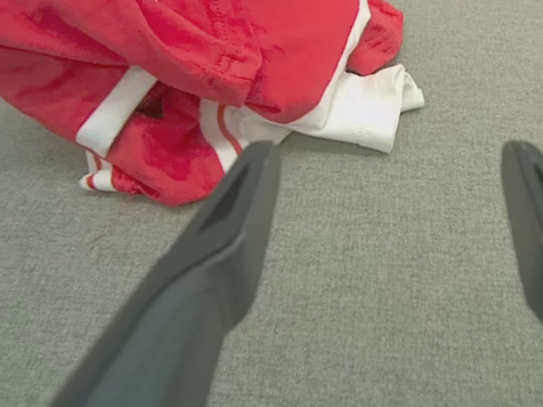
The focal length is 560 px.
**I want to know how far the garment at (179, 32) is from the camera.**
Maybe 25.1 centimetres.

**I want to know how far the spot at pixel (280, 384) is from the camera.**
Maybe 22.1 centimetres.

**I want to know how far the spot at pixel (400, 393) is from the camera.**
Maybe 21.1 centimetres.

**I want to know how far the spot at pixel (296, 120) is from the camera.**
Maybe 27.9 centimetres.

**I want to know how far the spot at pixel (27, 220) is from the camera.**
Maybe 29.3 centimetres.

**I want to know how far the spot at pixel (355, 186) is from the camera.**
Maybe 27.3 centimetres.

